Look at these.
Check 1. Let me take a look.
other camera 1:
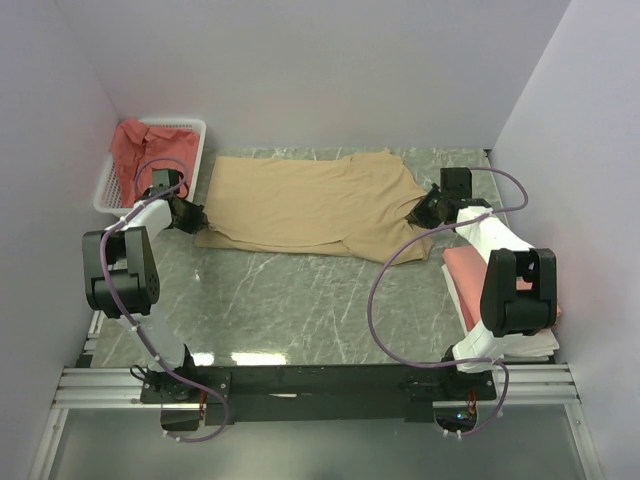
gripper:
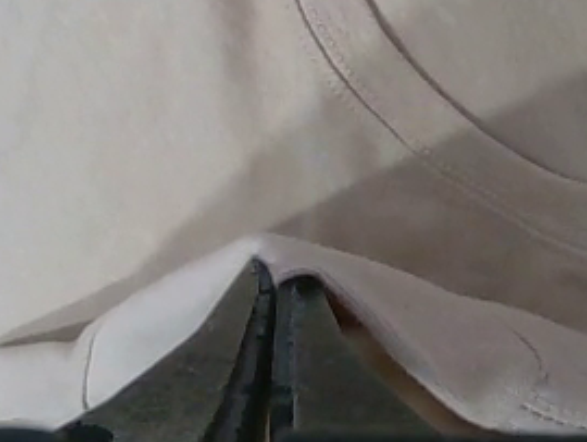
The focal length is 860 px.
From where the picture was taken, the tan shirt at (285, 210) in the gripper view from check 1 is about twenty-six centimetres away.
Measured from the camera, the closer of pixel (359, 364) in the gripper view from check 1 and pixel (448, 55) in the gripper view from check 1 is pixel (359, 364) in the gripper view from check 1.
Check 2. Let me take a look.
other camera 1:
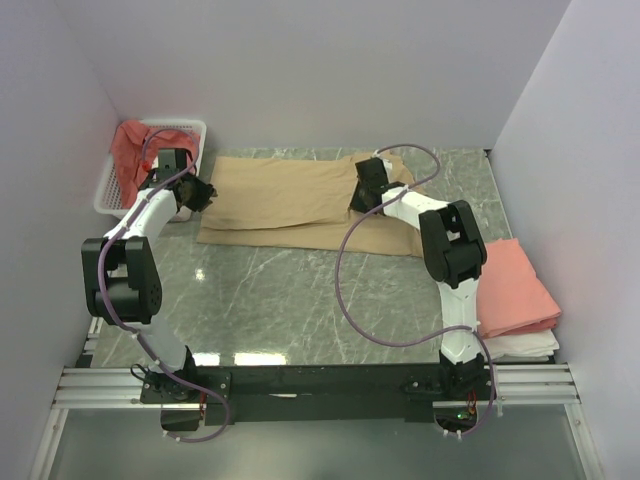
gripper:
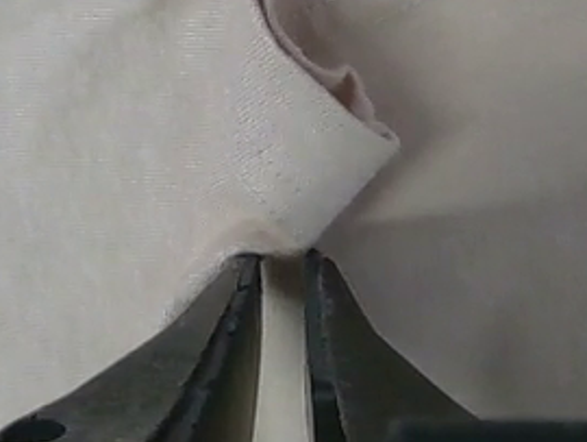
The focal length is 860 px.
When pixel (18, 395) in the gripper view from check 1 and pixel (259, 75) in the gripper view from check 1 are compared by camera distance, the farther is pixel (18, 395) in the gripper view from check 1.
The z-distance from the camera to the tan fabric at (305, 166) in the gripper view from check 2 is fifteen centimetres.
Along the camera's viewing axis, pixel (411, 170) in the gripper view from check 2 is fifteen centimetres out.
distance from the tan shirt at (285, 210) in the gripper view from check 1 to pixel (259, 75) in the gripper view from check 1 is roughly four centimetres
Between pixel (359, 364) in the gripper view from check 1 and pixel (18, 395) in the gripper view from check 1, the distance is thirty-two centimetres.
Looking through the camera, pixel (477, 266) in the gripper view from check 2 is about fifteen centimetres away.
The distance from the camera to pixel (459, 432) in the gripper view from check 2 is three centimetres.
